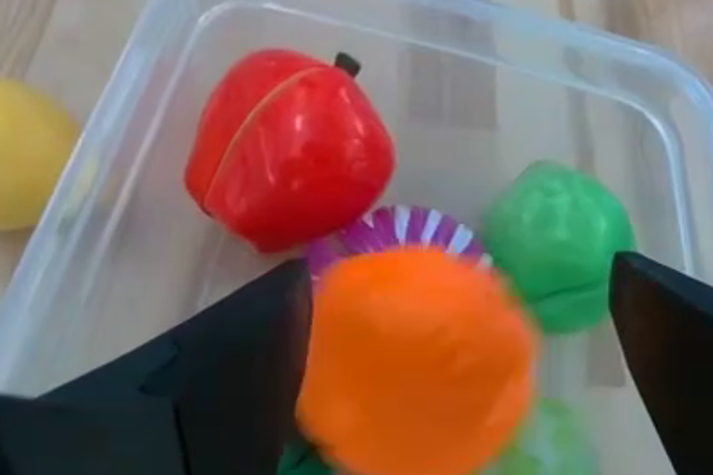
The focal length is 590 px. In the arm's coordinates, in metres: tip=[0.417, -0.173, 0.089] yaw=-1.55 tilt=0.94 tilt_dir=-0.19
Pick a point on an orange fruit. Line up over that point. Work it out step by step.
Orange fruit: pixel (414, 365)
Spot straight below the gripper: (435, 307)
Gap right in the picture ≈ -0.003 m
Gap up in the picture ≈ -0.011 m
Picture right, in the arm's axes = (cos(yaw), sin(yaw)) = (cos(-1.55), sin(-1.55)) = (0.021, -1.000)
Picture up, in the arm's axes = (-sin(yaw), cos(yaw)) = (1.000, 0.021)
Move = gap right × picture right + gap up × picture up = -0.003 × (0.021, -1.000) + (-0.011) × (1.000, 0.021) = (-0.011, 0.003) m
New position = tip + move = (0.417, -0.173) + (-0.011, 0.003) = (0.406, -0.170) m
Distance to move = √((-0.011)² + 0.003²) = 0.011 m
Lined up before the move (within 0.02 m)? 0.011 < 0.02, so yes
